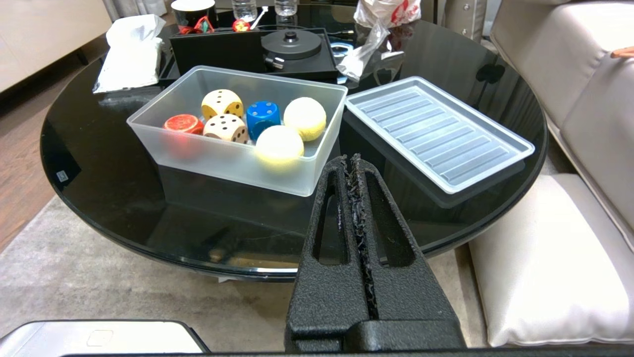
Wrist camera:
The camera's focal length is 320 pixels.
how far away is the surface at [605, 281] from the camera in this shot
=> ~25.0 inches
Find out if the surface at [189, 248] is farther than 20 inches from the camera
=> Nope
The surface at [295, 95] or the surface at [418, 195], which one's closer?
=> The surface at [418, 195]
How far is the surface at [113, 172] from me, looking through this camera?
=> ~17.9 inches
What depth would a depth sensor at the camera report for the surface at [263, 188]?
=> ~17.0 inches
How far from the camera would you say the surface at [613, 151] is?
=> ~29.6 inches
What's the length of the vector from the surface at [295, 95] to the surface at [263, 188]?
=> ~6.1 inches
